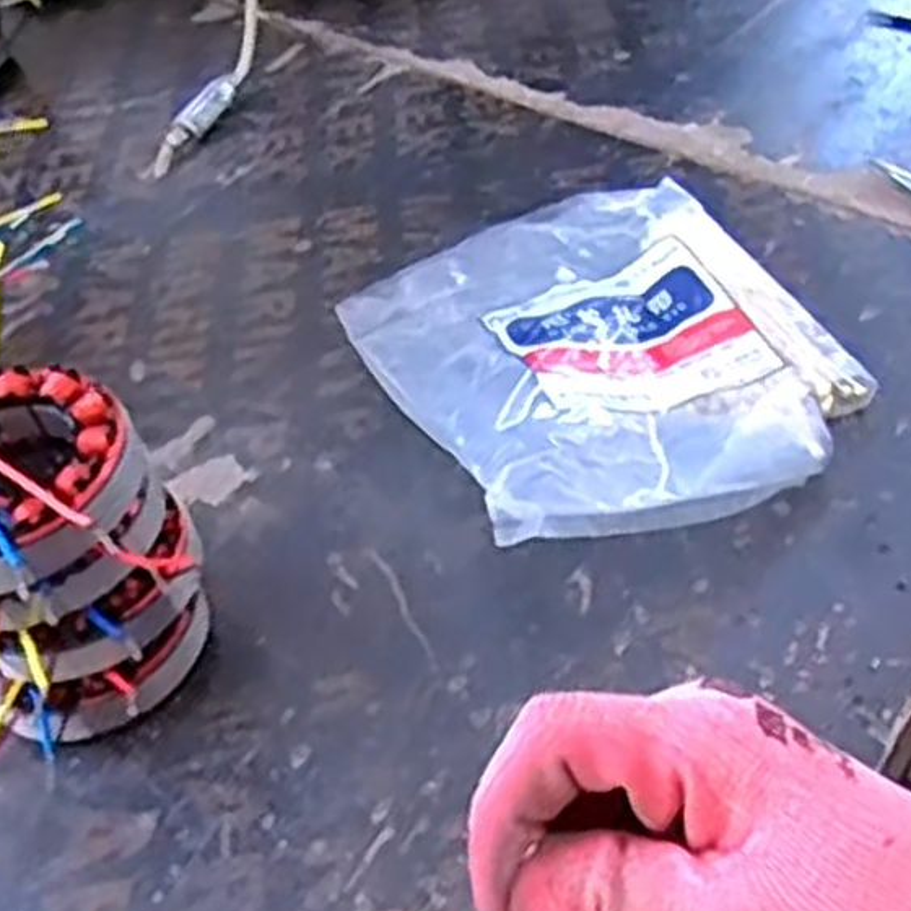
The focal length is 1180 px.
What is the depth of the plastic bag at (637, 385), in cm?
57.5
